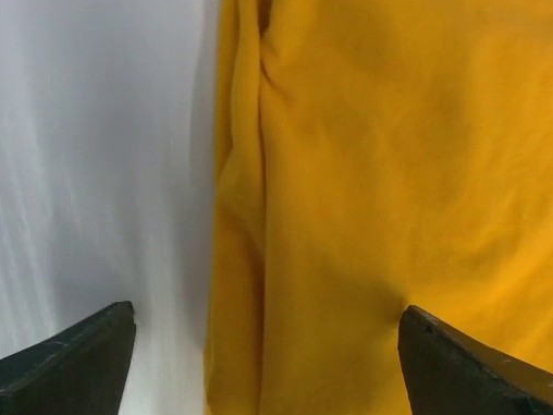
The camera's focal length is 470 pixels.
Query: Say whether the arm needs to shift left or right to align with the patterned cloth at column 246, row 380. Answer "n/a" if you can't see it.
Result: n/a
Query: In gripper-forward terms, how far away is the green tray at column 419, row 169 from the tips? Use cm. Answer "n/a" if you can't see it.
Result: n/a
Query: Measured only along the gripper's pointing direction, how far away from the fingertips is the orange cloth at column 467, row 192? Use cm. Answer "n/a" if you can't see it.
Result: 3.6 cm.
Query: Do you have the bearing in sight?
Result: No.
